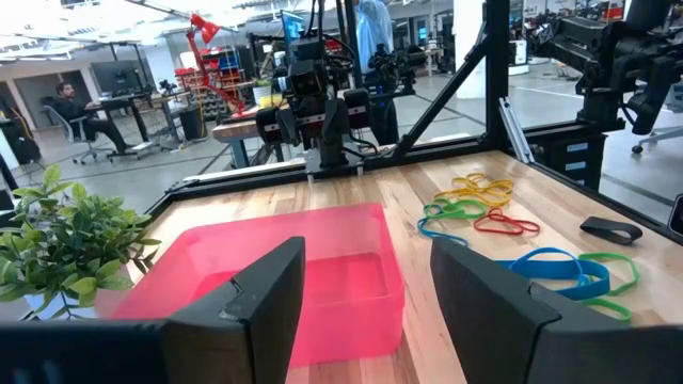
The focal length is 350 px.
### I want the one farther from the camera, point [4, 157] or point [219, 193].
point [4, 157]

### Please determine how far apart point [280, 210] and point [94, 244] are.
30.3 centimetres

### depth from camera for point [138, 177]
366.0 centimetres

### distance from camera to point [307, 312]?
27.1 centimetres

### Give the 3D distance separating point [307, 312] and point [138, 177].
403.2 centimetres

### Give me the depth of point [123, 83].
409.2 centimetres

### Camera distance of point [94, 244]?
35.0 centimetres

